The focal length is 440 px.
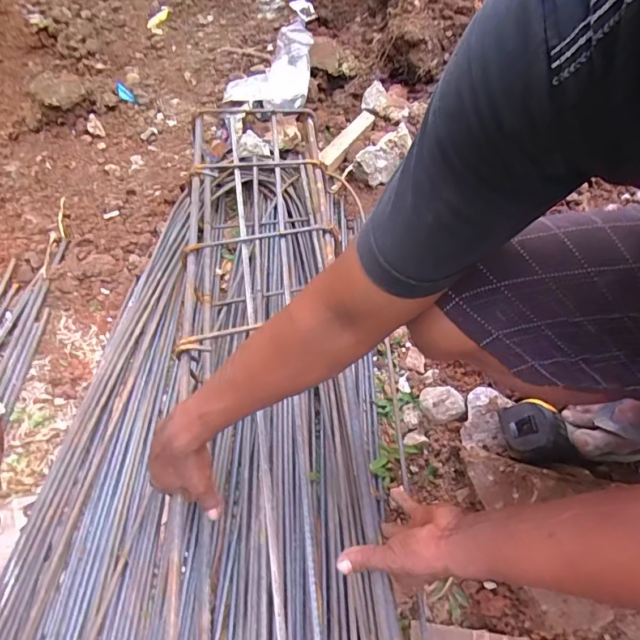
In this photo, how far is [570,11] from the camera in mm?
196

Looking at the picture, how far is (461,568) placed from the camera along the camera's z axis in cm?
38.8

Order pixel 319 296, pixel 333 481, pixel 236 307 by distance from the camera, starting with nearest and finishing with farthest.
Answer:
pixel 319 296 → pixel 333 481 → pixel 236 307

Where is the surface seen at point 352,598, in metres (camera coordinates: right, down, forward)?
(0.037, 0.326, 0.513)

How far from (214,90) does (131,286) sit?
1.835 ft

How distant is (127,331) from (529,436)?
0.633m

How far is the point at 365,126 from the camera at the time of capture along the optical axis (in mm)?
1006

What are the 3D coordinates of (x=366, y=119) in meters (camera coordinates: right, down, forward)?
(0.108, -0.464, 1.017)

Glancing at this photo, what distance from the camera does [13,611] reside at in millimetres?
535

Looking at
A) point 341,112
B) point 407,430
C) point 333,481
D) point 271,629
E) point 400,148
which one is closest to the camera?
point 271,629

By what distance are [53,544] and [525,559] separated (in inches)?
22.65

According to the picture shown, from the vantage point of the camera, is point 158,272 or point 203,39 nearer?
point 158,272

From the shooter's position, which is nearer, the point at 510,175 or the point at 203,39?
the point at 510,175

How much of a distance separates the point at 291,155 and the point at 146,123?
0.342 metres

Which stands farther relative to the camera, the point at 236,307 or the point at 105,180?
the point at 105,180

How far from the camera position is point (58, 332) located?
0.785 meters

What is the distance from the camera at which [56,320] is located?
79.6 centimetres

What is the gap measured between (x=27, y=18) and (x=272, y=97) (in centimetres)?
65.8

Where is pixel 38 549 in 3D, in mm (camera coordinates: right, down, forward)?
(-366, 298, 571)

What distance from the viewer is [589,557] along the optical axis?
0.987 feet

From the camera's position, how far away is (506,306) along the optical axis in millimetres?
356

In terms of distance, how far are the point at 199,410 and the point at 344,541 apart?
10.21 inches

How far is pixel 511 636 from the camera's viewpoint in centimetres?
52.3
